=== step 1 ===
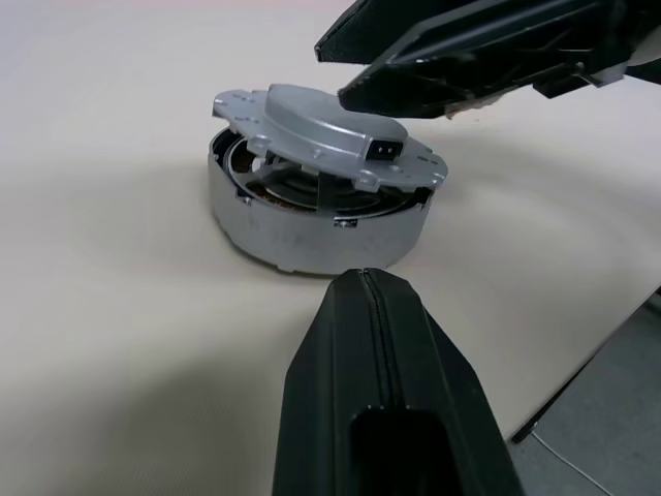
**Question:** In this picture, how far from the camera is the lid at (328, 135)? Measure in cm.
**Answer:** 12.8 cm.

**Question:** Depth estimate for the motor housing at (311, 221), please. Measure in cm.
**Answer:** 13.1 cm.

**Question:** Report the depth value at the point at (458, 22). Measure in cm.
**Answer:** 9.3 cm.

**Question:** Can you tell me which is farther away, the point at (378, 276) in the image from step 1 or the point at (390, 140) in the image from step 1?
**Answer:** The point at (390, 140) in the image from step 1.

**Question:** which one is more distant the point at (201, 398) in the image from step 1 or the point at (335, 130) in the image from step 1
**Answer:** The point at (335, 130) in the image from step 1.

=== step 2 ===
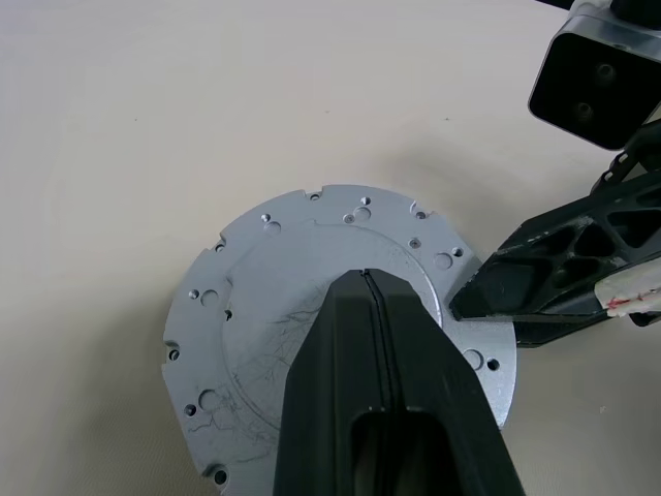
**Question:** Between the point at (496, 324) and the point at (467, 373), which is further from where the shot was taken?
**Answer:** The point at (496, 324).

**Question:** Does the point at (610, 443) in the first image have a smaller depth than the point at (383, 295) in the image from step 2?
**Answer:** No.

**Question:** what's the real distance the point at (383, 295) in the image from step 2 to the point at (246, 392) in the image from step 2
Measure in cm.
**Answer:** 4.0 cm.

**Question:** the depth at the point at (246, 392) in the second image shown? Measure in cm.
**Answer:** 9.2 cm.

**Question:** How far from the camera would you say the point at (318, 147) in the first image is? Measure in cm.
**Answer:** 12.8 cm.

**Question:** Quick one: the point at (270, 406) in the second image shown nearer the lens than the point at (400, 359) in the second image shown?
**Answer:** No.

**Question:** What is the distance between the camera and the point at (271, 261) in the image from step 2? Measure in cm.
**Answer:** 11.0 cm.

